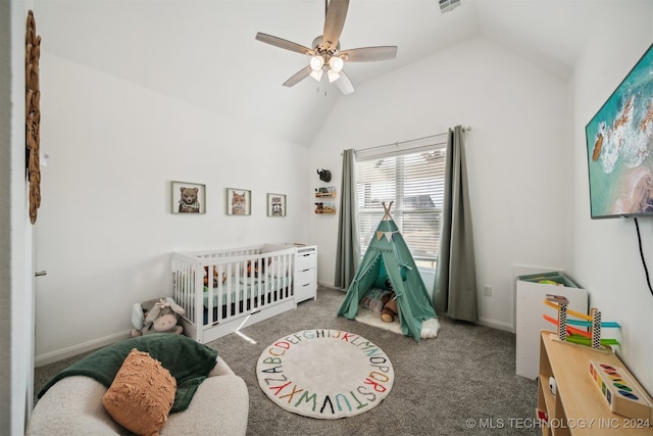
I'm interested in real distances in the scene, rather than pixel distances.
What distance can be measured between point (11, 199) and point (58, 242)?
2458mm

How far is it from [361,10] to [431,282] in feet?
10.3

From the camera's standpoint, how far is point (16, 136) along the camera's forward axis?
383 millimetres

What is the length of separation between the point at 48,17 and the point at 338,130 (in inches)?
125

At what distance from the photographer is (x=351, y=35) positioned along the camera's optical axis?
2688 millimetres

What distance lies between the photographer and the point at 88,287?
2.18 metres

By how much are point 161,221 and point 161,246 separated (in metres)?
0.27

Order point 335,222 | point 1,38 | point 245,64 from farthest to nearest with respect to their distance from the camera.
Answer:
point 335,222, point 245,64, point 1,38

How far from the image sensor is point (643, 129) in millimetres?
915

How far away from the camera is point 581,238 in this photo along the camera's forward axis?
77.0 inches

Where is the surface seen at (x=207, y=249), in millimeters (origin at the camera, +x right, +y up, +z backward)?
(-1471, -391, -3041)

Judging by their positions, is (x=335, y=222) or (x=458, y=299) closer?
(x=458, y=299)

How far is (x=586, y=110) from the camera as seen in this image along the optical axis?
5.90ft

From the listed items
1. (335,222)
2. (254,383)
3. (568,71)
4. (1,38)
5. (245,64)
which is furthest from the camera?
(335,222)

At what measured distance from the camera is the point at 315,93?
3.66m

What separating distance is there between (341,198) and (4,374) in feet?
12.0

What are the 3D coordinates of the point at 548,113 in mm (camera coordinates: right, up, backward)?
(2185, 1025, -2420)

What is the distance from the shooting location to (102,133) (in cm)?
225

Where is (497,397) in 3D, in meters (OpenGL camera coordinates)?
(1.15, -1.21, -1.66)

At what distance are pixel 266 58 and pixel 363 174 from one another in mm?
1985

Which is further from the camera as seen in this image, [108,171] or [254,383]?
[108,171]

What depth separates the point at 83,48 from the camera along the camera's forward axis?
6.76ft

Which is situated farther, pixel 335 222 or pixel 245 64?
pixel 335 222
